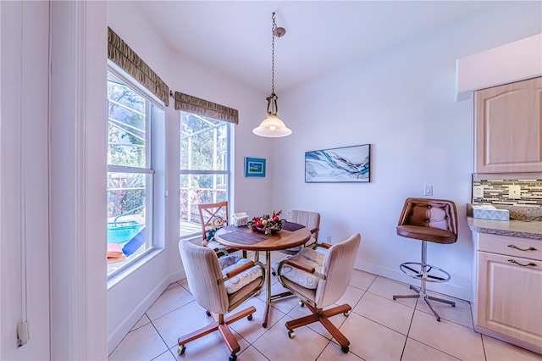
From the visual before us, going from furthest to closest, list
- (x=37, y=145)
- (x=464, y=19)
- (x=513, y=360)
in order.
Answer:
(x=464, y=19), (x=513, y=360), (x=37, y=145)

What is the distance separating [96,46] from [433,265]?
11.1ft

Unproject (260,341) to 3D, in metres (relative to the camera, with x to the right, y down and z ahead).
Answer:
(-0.09, 1.32, 1.61)

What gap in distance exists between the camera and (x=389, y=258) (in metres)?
2.61

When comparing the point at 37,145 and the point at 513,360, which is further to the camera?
the point at 513,360

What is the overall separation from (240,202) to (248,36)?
2.37 metres

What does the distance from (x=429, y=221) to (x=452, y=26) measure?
219 cm

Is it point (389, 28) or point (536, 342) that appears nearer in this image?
point (536, 342)

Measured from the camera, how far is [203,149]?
9.92 ft

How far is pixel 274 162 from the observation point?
3914mm

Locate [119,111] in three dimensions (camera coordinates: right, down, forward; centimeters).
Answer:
(-143, -65, 185)

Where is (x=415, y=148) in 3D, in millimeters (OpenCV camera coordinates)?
(1787, -393, 2422)

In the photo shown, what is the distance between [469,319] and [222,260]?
242 centimetres

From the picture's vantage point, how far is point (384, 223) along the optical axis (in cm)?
264

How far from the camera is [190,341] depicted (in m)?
1.56

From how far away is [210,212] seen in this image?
2785 millimetres

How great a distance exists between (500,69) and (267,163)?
3069 millimetres

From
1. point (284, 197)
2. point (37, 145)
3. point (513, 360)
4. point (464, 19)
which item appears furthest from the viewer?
point (284, 197)

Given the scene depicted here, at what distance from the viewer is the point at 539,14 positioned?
1.81m

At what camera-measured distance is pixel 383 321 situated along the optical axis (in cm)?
183

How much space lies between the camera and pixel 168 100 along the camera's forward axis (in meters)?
2.38

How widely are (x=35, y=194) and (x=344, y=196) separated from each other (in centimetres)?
302

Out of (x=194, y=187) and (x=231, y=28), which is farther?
(x=194, y=187)
